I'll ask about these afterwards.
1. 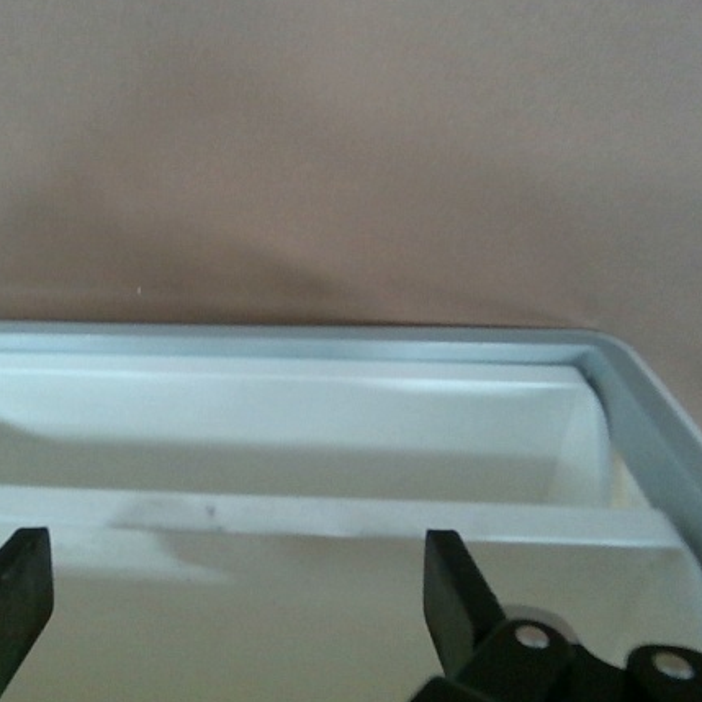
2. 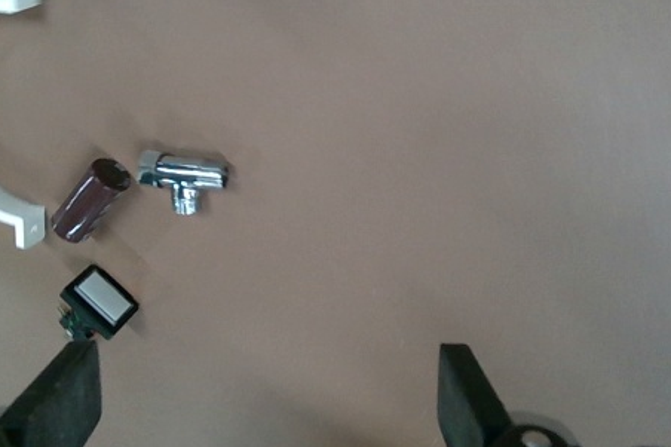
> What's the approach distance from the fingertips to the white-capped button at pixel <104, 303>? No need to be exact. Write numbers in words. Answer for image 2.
twenty-five centimetres
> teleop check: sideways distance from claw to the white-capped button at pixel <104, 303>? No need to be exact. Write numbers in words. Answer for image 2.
fourteen centimetres to the left
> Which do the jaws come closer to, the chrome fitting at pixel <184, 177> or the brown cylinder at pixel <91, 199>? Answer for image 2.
the chrome fitting
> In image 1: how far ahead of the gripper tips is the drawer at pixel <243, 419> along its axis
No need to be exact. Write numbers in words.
six centimetres
